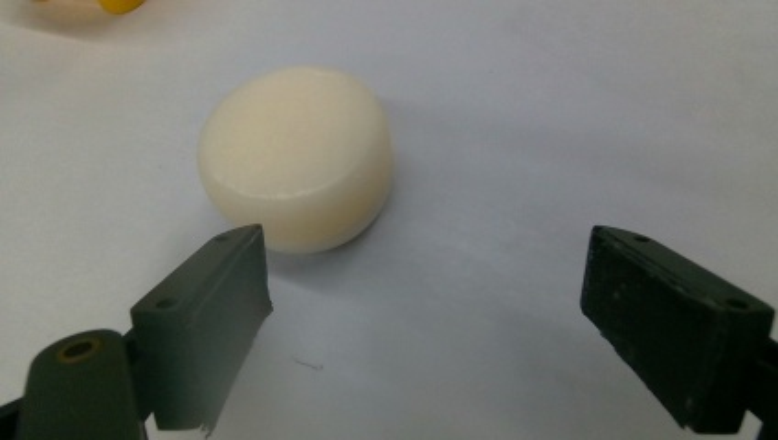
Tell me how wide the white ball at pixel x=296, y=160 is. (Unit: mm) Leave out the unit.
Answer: 64
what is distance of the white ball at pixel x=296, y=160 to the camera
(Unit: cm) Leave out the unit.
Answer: 12.7
